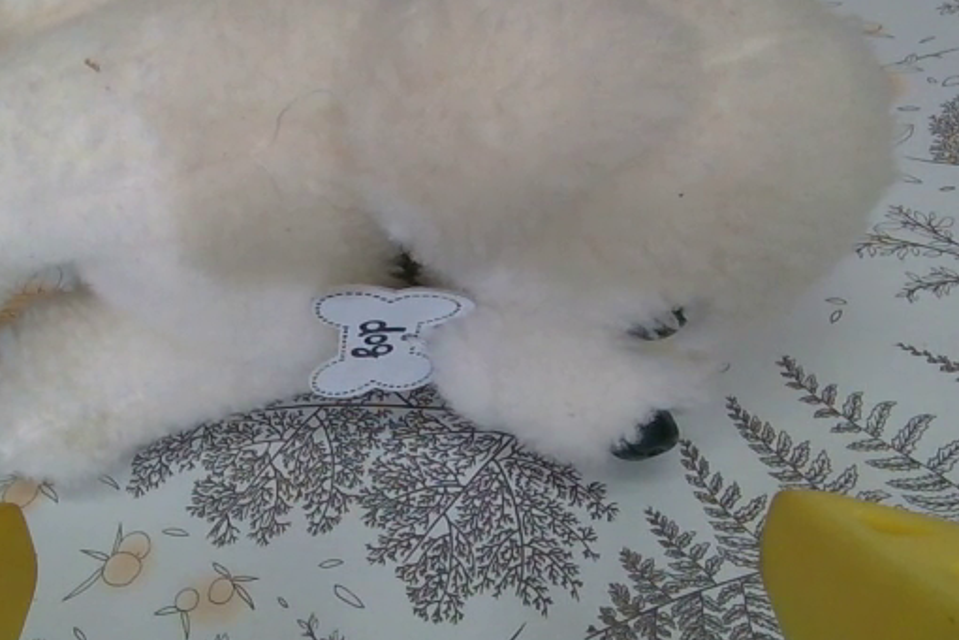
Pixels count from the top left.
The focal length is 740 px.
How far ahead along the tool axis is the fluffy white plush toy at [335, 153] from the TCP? 7 cm
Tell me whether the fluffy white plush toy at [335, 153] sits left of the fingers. yes
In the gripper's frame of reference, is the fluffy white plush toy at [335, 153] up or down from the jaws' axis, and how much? up: 3 cm
